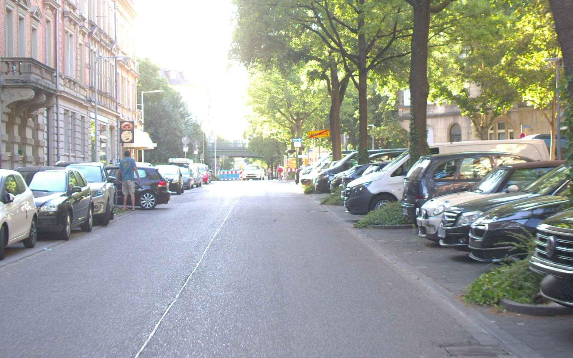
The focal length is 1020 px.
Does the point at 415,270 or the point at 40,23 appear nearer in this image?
the point at 415,270

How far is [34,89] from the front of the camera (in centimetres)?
3654

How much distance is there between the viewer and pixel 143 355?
8053 mm

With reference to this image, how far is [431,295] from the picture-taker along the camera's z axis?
11.6 meters

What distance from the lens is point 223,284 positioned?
1274 cm

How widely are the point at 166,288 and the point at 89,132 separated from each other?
40.5 m

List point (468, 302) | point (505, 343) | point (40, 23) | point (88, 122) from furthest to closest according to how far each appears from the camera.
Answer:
1. point (88, 122)
2. point (40, 23)
3. point (468, 302)
4. point (505, 343)

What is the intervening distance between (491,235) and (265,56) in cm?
4009

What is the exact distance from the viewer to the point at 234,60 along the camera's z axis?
47802 mm

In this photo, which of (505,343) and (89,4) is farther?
(89,4)

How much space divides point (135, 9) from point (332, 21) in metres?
37.4

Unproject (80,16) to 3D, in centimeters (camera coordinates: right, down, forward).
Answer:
(-974, -752, 4880)

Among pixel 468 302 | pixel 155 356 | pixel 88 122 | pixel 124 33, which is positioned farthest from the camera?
pixel 124 33

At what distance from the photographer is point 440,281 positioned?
12.9 m

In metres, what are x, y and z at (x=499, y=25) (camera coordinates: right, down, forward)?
(7.42, -5.13, 35.28)

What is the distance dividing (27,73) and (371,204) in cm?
1686

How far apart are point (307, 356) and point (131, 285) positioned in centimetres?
503

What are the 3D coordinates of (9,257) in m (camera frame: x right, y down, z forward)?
(-4.47, 1.33, 16.67)

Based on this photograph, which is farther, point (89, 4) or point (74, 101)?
point (89, 4)

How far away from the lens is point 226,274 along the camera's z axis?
1384 centimetres

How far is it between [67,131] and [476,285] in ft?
121

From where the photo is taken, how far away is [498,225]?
41.1 feet

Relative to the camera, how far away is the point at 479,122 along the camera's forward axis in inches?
2719
